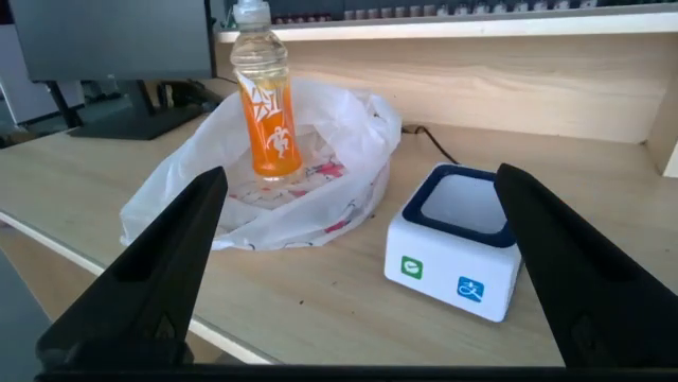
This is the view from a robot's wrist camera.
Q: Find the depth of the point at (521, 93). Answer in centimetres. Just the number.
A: 53.8
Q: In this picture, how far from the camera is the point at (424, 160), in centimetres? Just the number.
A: 51.4
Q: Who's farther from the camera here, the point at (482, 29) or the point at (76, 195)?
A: point at (76, 195)
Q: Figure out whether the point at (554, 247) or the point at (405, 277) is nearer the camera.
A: point at (554, 247)
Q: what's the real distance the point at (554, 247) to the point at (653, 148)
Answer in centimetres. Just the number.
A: 52.8
